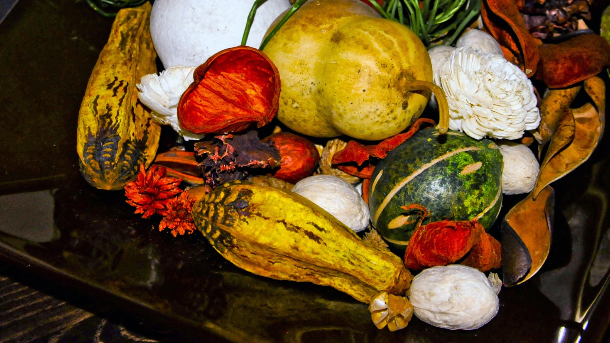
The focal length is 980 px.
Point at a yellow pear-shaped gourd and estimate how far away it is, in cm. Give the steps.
Pixel: (349, 71)
Endpoints: (269, 42), (427, 99)
Size in the image = sqrt((427 - 269)^2 + (99 - 42)^2) = 168 px
True size: about 8.1 cm
Distance = focal length * true size / size in the image = 980 * 8.1 / 168 = 47.2 cm
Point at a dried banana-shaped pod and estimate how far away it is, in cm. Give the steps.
Pixel: (118, 106)
Endpoints: (105, 189), (132, 9)
Size in the image = sqrt((132 - 105)^2 + (189 - 9)^2) = 182 px
True size: about 9.2 cm
Distance = focal length * true size / size in the image = 980 * 9.2 / 182 = 49.5 cm
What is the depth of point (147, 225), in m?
0.473
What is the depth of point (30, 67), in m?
0.509
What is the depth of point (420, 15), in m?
0.513
